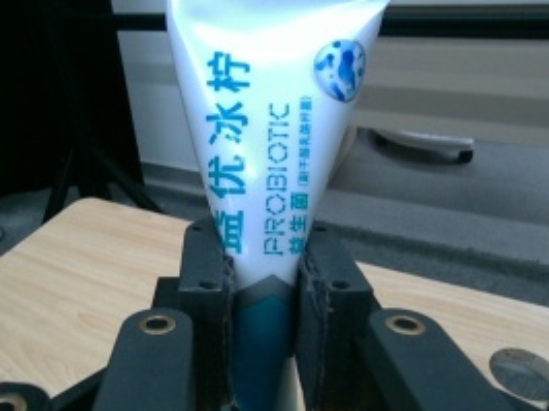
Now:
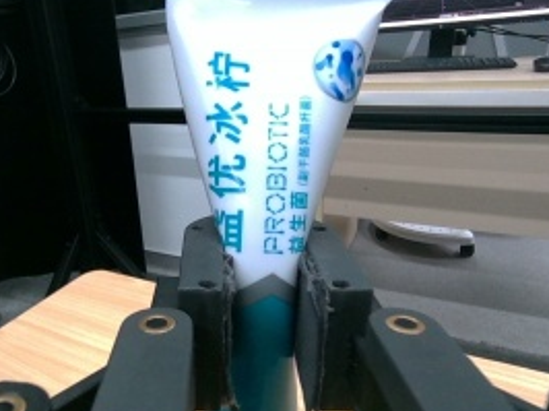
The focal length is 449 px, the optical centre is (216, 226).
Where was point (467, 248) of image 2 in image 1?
[466, 154]
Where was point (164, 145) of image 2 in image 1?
[154, 52]
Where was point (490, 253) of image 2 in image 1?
[488, 158]
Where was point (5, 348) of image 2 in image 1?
[3, 279]
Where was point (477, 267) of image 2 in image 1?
[474, 173]
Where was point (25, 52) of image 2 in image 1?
out of view
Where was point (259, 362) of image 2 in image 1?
moved
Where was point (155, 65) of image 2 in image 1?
out of view
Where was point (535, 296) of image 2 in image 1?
[528, 202]
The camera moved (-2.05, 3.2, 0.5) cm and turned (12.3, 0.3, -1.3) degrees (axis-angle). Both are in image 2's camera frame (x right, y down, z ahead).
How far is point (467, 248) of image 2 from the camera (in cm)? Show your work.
Match in image 1: (466, 154)
Lens distortion: small
With the camera's turn undone = (466, 154) rotated by (-12.3, -0.3, 1.3) degrees = (461, 257)
Parallax in y = 257 - 248 = 9 px, too small to triangulate
Depth: about 173.8 cm
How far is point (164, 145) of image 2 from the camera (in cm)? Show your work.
Match in image 1: (154, 52)
Lens distortion: small
With the camera's turn undone = (154, 52) rotated by (-12.3, -0.3, 1.3) degrees = (158, 154)
Parallax in y = 154 - 145 = 9 px, too small to triangulate
Depth: about 160.3 cm
